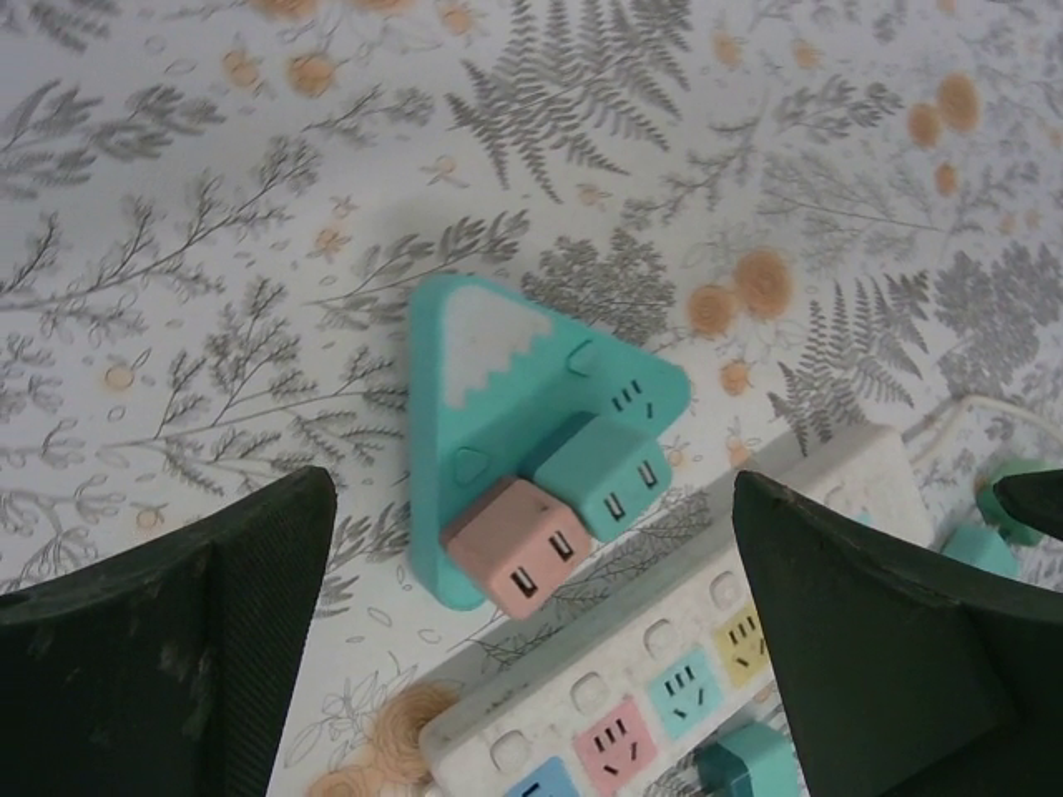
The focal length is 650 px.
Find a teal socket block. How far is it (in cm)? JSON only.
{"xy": [607, 472], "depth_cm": 23.5}
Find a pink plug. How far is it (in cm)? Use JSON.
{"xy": [519, 540], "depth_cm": 22.3}
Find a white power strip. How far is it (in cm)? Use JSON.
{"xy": [618, 696], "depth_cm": 29.4}
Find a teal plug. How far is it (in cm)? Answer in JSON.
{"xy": [751, 762], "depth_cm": 32.9}
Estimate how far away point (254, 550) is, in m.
0.108
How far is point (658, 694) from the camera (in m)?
0.302
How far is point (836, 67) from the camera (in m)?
0.390
